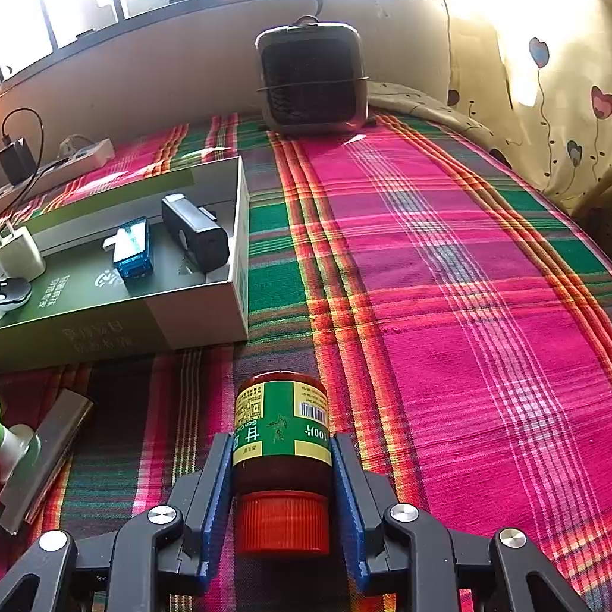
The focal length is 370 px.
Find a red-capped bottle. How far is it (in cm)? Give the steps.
Location: (281, 473)
Endpoints: (232, 463), (330, 463)
Apparent size = 330 - 232 = 98 px
Physical size ≈ 2.8 cm
Depth = focal length · physical size / apparent size = 370 · 2.8 / 98 = 10.6 cm
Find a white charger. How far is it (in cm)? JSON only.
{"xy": [17, 255], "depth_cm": 22.5}
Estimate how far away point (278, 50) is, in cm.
28.3
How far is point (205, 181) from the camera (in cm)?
24.4
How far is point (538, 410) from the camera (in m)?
0.121
